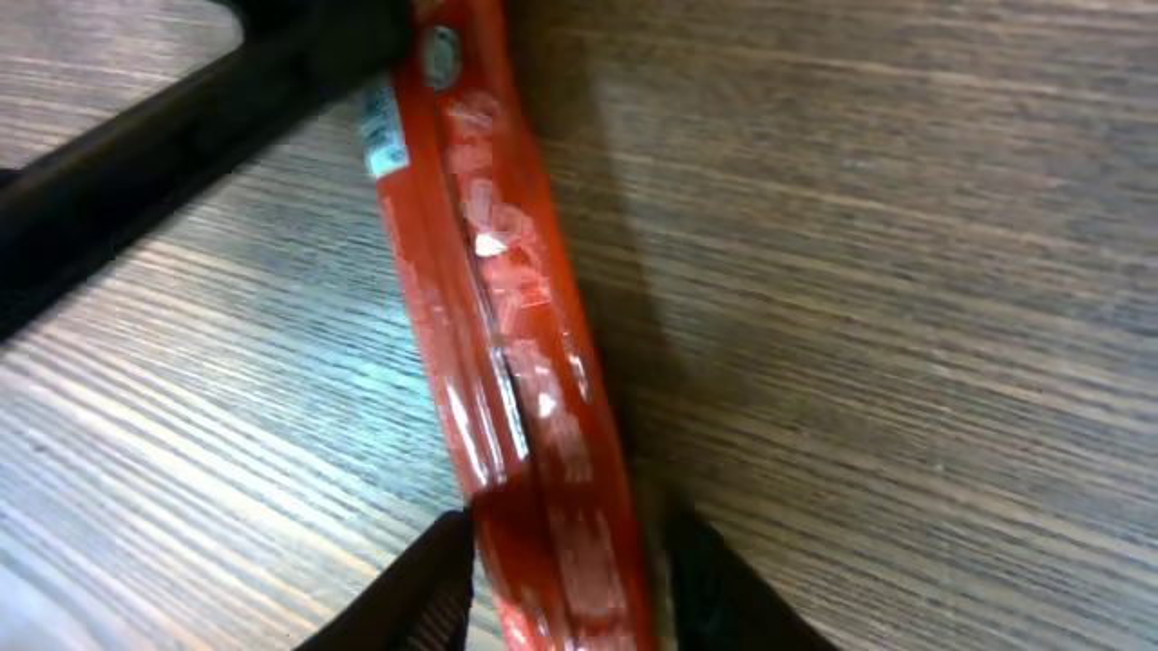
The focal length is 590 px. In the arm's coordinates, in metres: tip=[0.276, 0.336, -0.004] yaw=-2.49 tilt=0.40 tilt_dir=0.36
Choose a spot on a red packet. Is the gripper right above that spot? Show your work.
Red packet: at (516, 344)
Spot straight below the gripper: (572, 538)
Error right in the image ≈ -0.007 m
Error up in the image ≈ 0.033 m
Image right, in the arm's axes = (cos(yaw), sin(yaw)) = (cos(-2.49), sin(-2.49)) = (-0.795, -0.606)
Image up, in the arm's axes = (-sin(yaw), cos(yaw)) = (0.606, -0.795)
Move = error right × image right + error up × image up = -0.007 × (-0.795, -0.606) + 0.033 × (0.606, -0.795) = (0.026, -0.022) m
Target = tip + move = (0.276, 0.336) + (0.026, -0.022) = (0.302, 0.314) m
Distance to move = √(0.026² + (-0.022)²) = 0.034 m
Lined up (within 0.02 m)? 0.034 ≥ 0.02, so no
